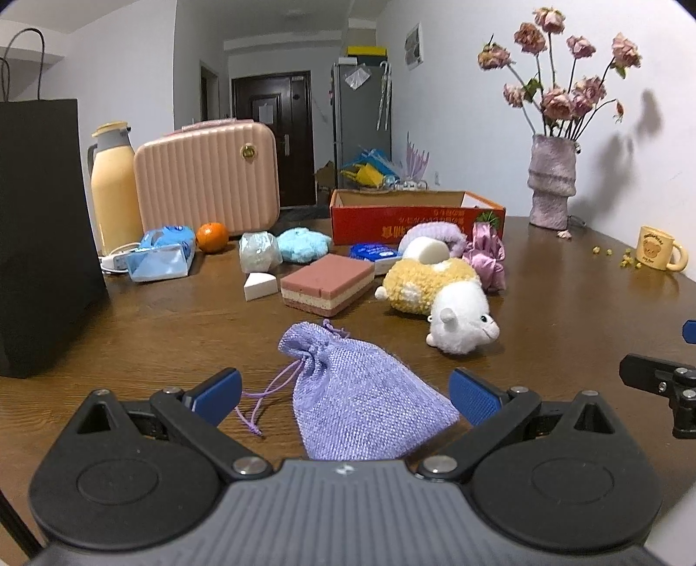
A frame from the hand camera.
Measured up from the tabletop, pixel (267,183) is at 11.1 cm.
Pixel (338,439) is 2.3 cm above the tabletop.
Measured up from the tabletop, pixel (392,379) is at 4.0 cm.
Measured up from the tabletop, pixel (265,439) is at 0.0 cm.
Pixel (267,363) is 0.0 cm above the tabletop.
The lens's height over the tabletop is 17.6 cm.
